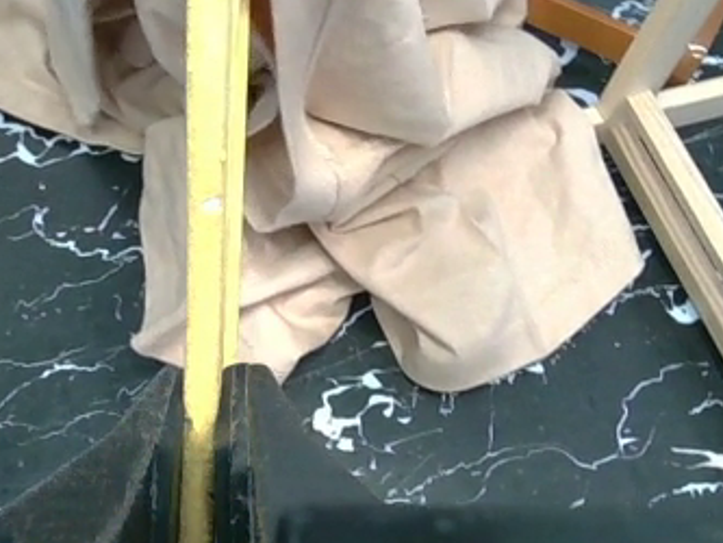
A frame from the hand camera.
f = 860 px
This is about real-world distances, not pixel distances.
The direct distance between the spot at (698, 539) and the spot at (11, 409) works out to 399 mm.
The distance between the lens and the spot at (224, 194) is 119 mm.
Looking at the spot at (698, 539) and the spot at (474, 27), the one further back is the spot at (474, 27).
